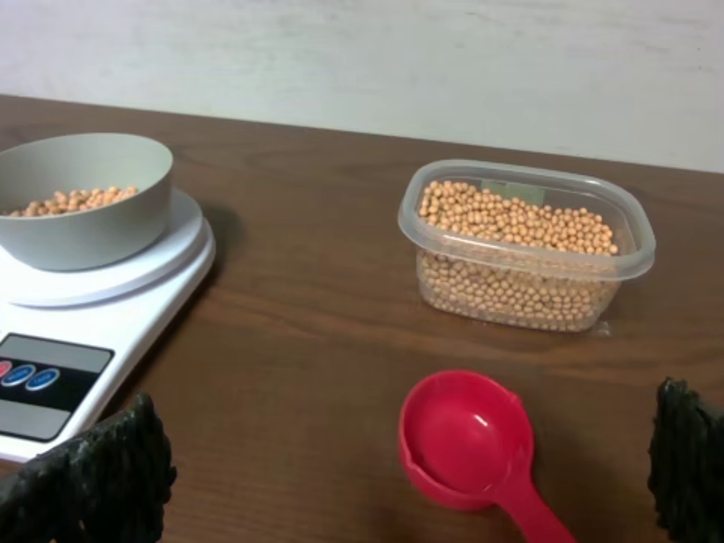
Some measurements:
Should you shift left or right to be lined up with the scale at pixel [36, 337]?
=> left
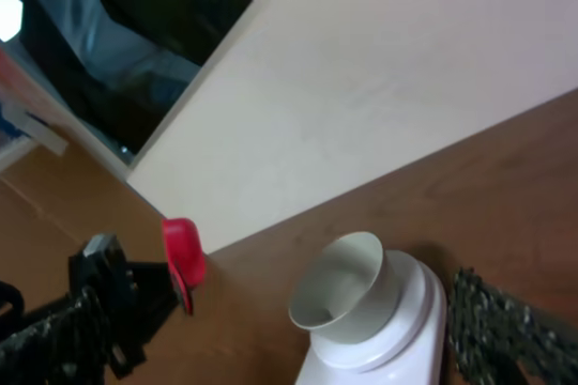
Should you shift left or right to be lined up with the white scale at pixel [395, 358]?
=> right
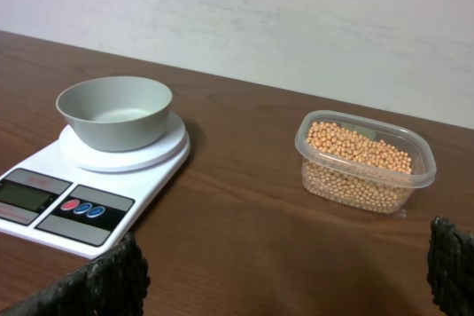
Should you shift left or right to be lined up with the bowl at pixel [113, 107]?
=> left
